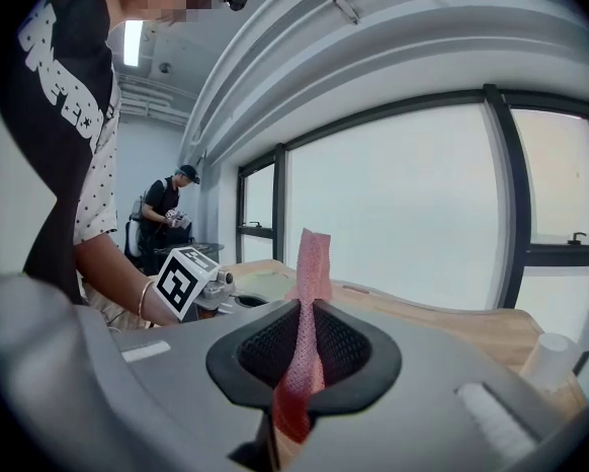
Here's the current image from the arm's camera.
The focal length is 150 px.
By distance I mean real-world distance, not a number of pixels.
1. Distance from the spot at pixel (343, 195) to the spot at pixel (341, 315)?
1.025 meters
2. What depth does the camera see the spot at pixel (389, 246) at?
0.801 meters
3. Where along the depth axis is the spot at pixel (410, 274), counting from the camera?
0.715 meters
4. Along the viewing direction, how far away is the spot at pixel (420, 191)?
0.641 meters
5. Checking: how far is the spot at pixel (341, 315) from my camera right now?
0.083 meters
